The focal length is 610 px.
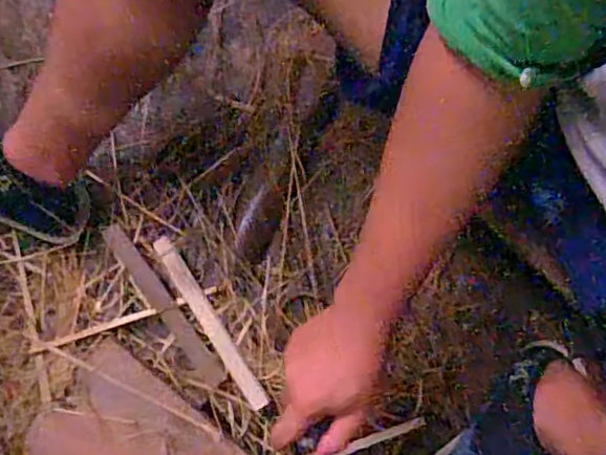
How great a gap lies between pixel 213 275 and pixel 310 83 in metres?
0.255

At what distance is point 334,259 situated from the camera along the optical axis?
0.696 m

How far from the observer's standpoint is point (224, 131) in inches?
28.74

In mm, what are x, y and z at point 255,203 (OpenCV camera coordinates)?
(-56, -28, 714)

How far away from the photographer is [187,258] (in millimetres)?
689

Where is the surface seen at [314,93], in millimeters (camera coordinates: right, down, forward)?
(13, -160, 727)

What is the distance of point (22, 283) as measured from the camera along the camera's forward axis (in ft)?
2.296

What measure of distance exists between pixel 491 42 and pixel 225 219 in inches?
16.50

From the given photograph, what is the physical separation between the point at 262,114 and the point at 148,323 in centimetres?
27.9

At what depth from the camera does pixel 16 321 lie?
69.0cm

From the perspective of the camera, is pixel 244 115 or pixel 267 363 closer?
pixel 267 363

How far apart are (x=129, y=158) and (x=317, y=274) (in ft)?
0.841

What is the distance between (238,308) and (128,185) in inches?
7.58

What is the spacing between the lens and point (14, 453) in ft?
2.158

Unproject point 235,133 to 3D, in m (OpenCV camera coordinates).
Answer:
(-0.081, -0.113, 0.731)

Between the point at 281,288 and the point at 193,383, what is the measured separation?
138mm

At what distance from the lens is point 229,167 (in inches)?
28.47

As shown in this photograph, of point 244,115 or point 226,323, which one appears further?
point 244,115

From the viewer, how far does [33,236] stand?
70.7cm

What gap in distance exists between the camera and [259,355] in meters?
0.656

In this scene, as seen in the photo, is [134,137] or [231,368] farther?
[134,137]
